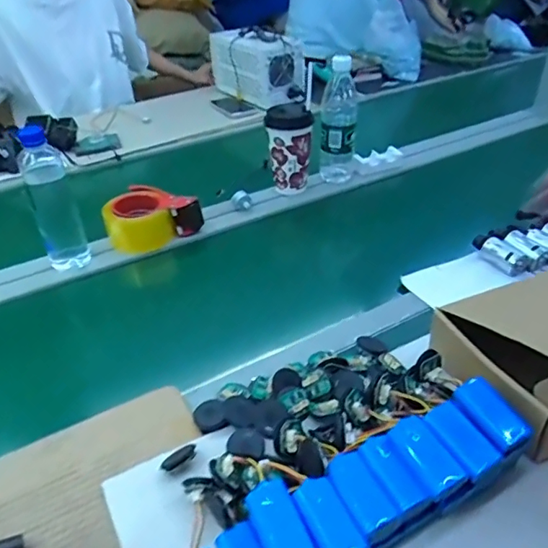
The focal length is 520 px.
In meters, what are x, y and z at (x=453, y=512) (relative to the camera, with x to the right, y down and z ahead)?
(0.159, 0.211, 0.457)

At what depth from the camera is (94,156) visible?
3.787ft

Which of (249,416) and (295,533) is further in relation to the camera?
(249,416)

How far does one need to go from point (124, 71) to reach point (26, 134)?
1007 mm

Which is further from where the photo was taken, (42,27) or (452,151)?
(42,27)

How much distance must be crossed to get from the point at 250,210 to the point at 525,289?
1.612 feet

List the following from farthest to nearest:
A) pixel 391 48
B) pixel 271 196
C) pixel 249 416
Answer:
1. pixel 391 48
2. pixel 271 196
3. pixel 249 416

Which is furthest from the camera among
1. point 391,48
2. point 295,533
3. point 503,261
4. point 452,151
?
point 391,48

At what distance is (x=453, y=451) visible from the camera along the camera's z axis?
1.469 ft

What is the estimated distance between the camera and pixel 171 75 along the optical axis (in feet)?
6.294

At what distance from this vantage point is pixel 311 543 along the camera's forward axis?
15.86 inches

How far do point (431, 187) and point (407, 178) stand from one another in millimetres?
171

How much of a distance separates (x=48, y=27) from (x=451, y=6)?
124.2 centimetres

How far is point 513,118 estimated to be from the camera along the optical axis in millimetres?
1133

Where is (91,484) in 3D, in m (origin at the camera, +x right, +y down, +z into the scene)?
(-0.179, 0.206, 0.507)

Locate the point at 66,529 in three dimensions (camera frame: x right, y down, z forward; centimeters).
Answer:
(-18.8, 23.2, 46.8)

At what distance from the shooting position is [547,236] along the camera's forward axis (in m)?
0.754

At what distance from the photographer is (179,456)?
0.503m

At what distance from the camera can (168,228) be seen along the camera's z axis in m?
0.844

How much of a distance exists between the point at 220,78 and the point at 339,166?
60.4 cm

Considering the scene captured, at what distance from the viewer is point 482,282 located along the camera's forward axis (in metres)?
0.782

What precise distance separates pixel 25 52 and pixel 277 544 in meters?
1.486

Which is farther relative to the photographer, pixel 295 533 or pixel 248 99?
pixel 248 99
